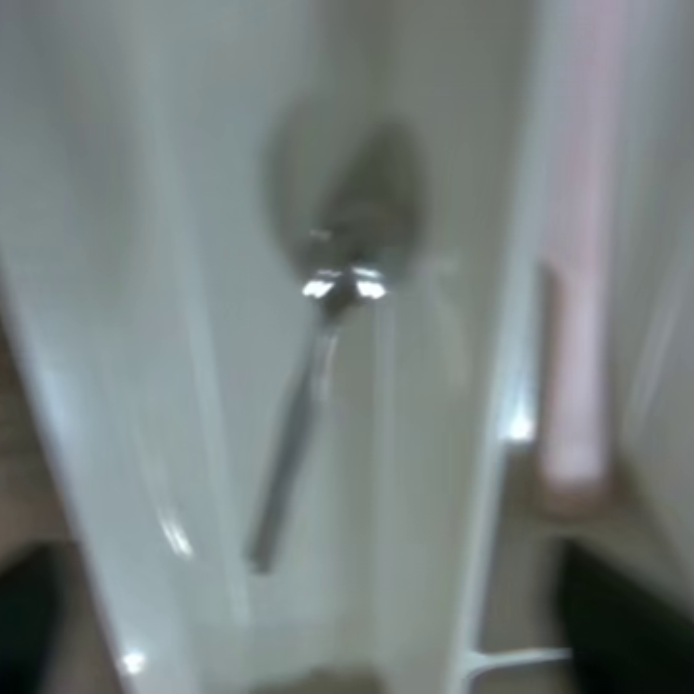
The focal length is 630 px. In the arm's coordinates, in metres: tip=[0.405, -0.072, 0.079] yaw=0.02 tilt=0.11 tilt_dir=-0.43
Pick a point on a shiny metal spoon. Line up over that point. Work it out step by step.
Shiny metal spoon: at (355, 251)
Going straight down, the gripper lands at: (278, 316)
Error right in the picture ~ 0.020 m
Error up in the picture ~ 0.019 m
Picture right, in the arm's axes = (cos(yaw), sin(yaw)) = (cos(0.02), sin(0.02)) = (1.000, 0.020)
Picture up, in the arm's axes = (-sin(yaw), cos(yaw)) = (-0.020, 1.000)
Move = error right * picture right + error up * picture up = 0.020 * (1.000, 0.020) + 0.019 * (-0.020, 1.000) = (0.020, 0.019) m
New position = tip + move = (0.405, -0.072) + (0.020, 0.019) = (0.425, -0.053) m
Length of the move = sqrt(0.020**2 + 0.019**2) = 0.028 m
Lined up already (within 0.02 m)? 0.028 >= 0.02, so no
